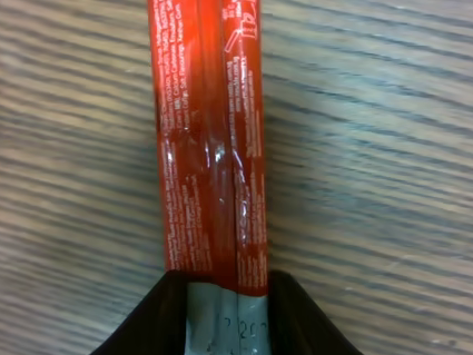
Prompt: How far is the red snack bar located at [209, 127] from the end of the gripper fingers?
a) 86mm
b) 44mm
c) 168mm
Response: b

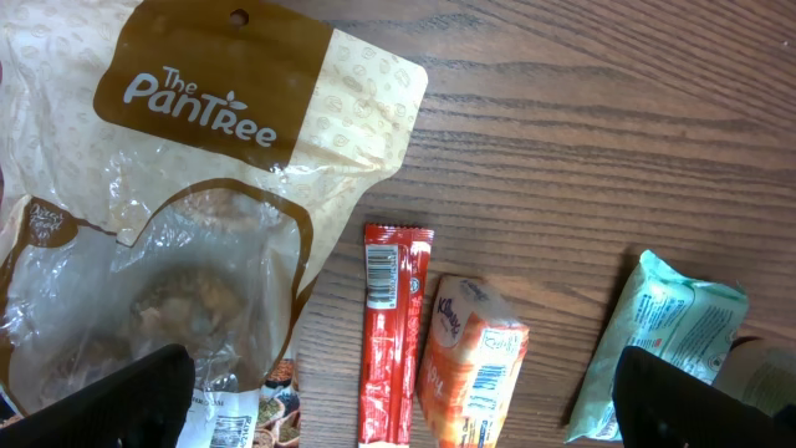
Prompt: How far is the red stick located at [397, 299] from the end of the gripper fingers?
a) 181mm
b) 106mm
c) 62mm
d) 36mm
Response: b

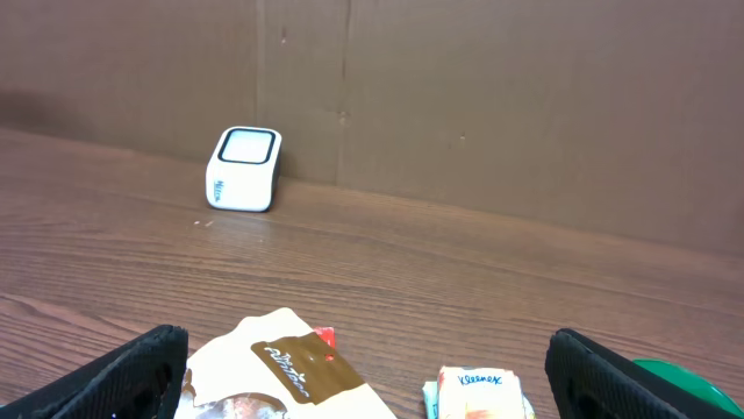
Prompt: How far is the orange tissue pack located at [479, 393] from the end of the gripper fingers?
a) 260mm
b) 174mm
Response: b

